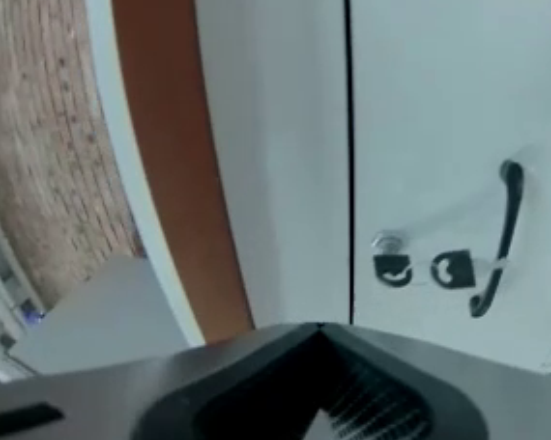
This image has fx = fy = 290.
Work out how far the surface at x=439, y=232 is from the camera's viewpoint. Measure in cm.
Its depth is about 15.8 cm.
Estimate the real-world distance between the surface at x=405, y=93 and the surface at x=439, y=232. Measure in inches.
Straight line: 3.4 in.
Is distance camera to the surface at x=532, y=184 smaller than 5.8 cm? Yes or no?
no
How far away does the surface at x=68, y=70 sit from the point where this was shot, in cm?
Roughly 76.7 cm from the viewpoint.
